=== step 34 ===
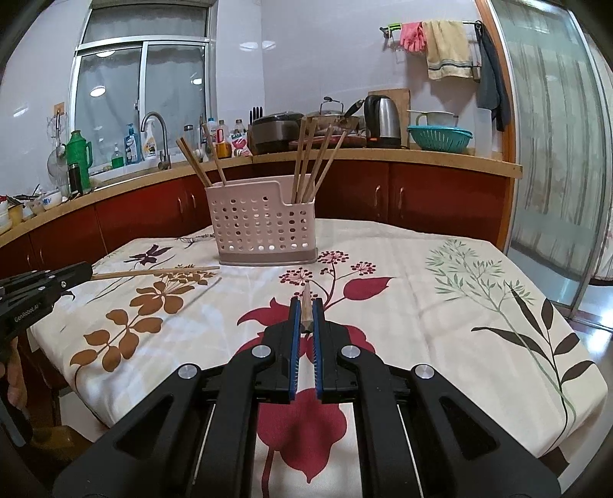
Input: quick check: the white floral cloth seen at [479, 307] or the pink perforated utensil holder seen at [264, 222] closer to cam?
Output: The closer one is the white floral cloth.
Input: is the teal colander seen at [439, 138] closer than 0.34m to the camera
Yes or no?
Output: no
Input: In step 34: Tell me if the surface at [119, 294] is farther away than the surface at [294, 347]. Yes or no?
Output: yes
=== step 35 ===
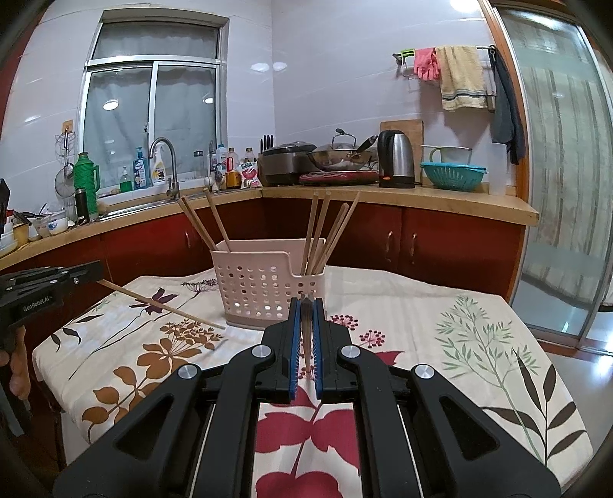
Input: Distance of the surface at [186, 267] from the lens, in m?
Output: The camera is 0.91m from the surface at [186, 267].
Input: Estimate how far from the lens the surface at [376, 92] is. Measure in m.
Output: Approximately 1.11m.
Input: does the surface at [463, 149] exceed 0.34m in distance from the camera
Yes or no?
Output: yes
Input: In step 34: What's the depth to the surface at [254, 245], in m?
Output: About 0.40m from the camera.
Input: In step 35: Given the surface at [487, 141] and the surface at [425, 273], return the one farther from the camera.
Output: The surface at [487, 141] sits farther back.
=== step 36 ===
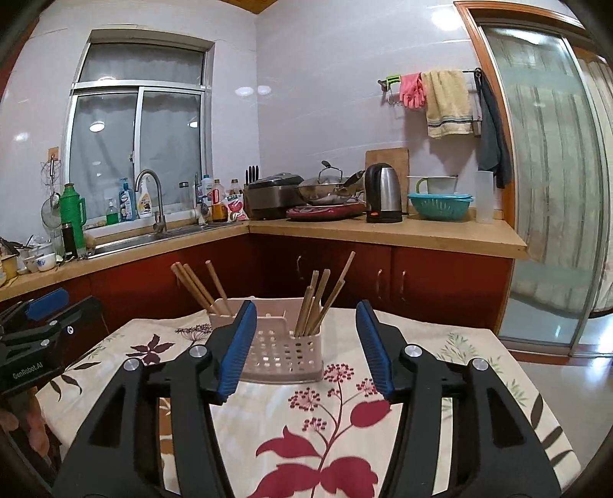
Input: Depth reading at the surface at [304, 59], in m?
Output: Maybe 1.32m.
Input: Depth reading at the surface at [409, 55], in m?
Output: It's roughly 0.89m from the lens.
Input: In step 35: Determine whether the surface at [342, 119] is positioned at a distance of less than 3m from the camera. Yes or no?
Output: yes
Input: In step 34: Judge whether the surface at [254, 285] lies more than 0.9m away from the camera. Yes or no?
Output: no
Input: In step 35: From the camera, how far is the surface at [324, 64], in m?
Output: That's 1.27m.
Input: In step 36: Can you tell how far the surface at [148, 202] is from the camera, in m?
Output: It's about 1.23m away.
